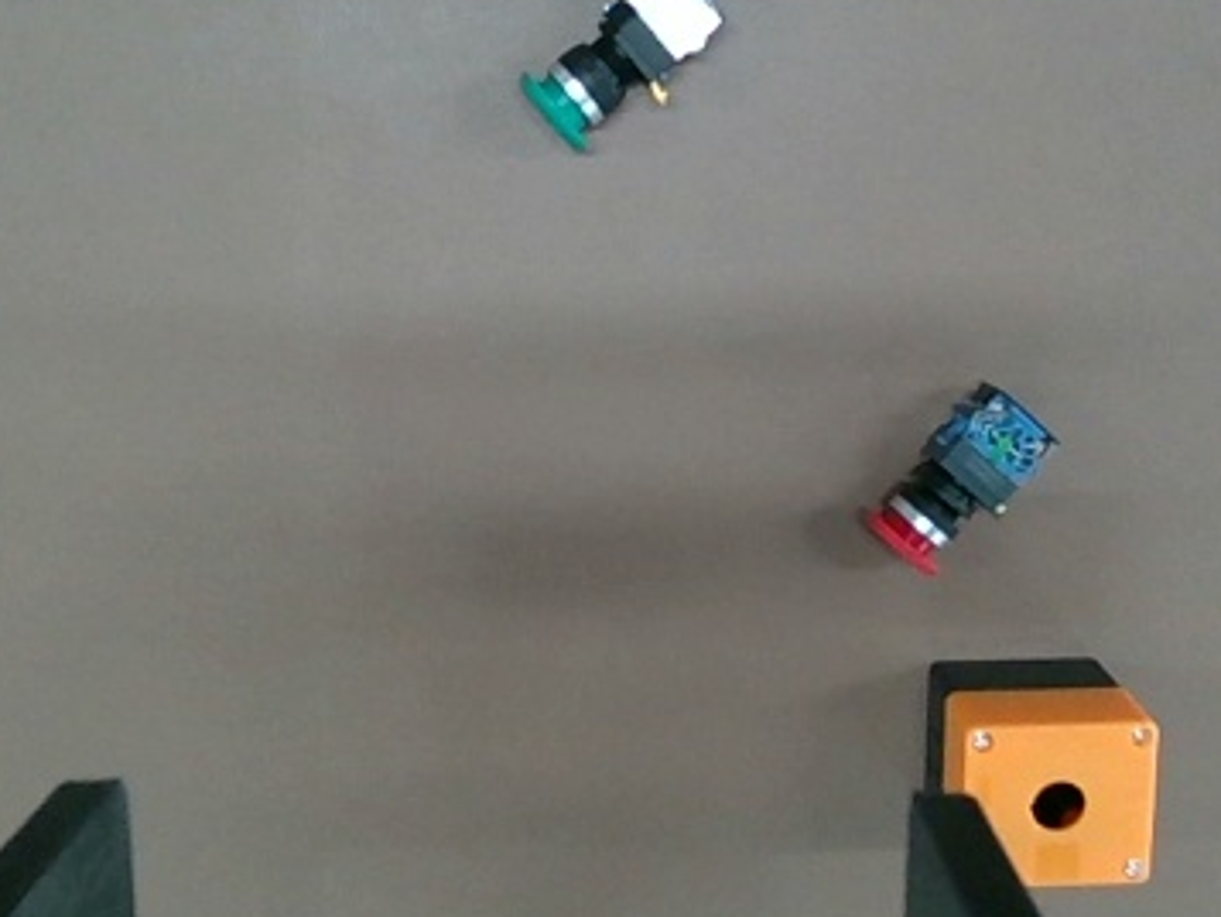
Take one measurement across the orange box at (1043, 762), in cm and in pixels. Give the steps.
Physical size ≈ 9.0 cm
Endpoints: (1043, 662), (1043, 884)
Size in the image = 884 − 662 = 222 px
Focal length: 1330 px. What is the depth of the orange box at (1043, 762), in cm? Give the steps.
Depth = focal length × physical size ÷ size in the image = 1330 × 9.0 ÷ 222 = 53.9 cm
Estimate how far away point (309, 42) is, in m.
0.532
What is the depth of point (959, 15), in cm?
53.1
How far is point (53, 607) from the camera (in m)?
0.575
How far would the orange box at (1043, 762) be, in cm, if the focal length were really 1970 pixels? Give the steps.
Depth = focal length × physical size ÷ size in the image = 1970 × 9.0 ÷ 222 = 79.9 cm
